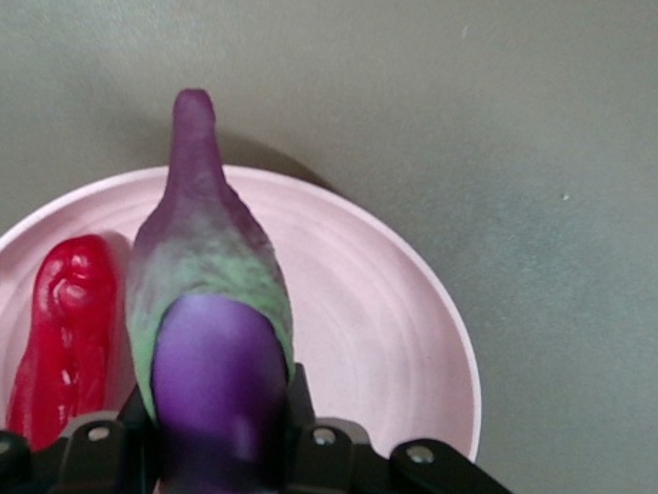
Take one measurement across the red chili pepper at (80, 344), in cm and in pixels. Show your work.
True size ≈ 2.7 cm
Opposite edges: (31, 334), (110, 351)
Size in the image = √((110 - 31)² + (351 - 334)²) = 81 px
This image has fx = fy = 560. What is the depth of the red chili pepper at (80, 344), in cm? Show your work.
Depth = focal length × true size / size in the image = 560 × 2.7 / 81 = 18.7 cm
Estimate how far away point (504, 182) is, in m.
0.212
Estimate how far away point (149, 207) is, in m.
0.195
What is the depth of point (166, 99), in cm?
19.8
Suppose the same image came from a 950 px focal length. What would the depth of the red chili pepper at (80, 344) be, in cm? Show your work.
Depth = focal length × true size / size in the image = 950 × 2.7 / 81 = 31.7 cm
